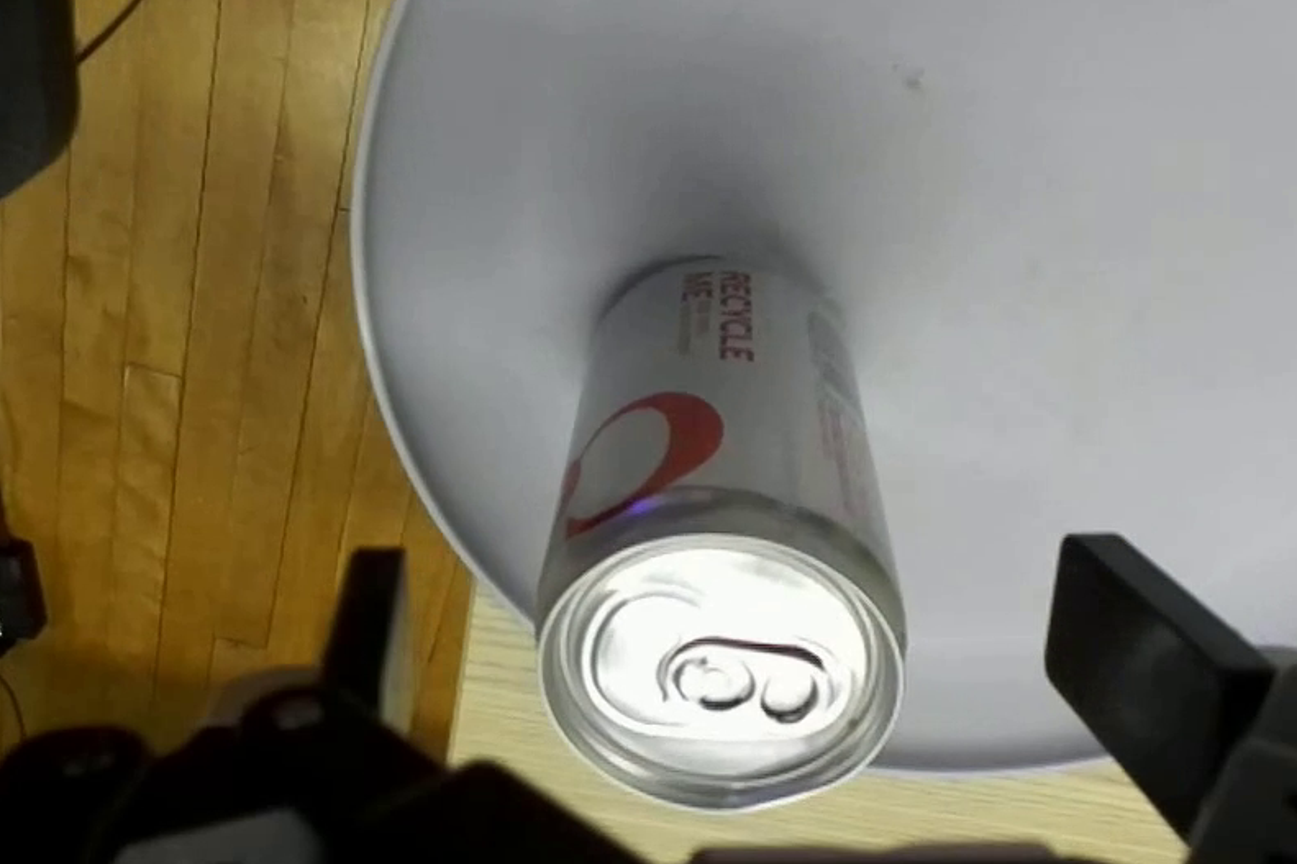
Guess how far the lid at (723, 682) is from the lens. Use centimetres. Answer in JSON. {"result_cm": 18.1}
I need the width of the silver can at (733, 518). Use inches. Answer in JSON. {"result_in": 2.2}
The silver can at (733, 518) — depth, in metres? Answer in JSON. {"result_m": 0.176}
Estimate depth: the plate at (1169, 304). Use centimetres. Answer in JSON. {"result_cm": 24.8}
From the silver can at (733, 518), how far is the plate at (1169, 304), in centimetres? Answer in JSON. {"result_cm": 13.2}
